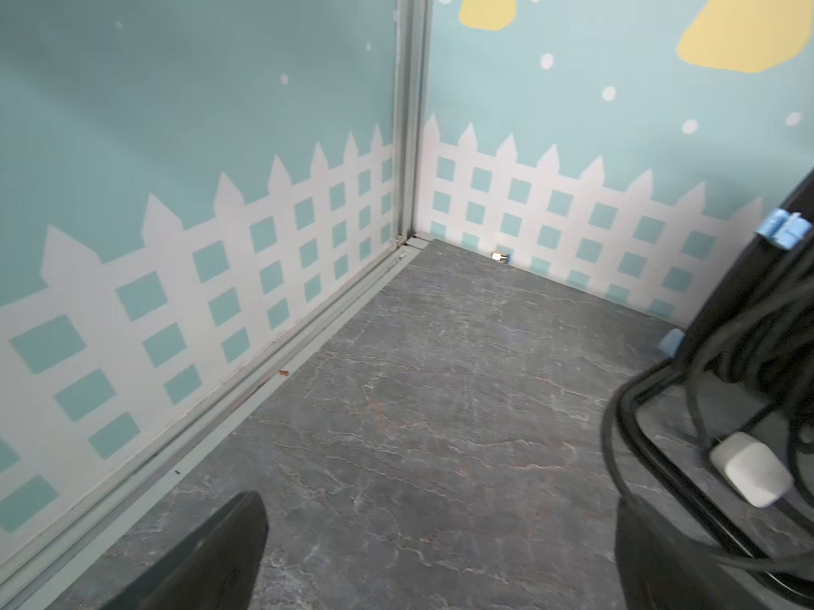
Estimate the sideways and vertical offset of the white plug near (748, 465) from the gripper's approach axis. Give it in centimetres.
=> 24.8 to the right, 14.2 down
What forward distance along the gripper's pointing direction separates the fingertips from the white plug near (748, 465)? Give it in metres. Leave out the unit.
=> 0.140
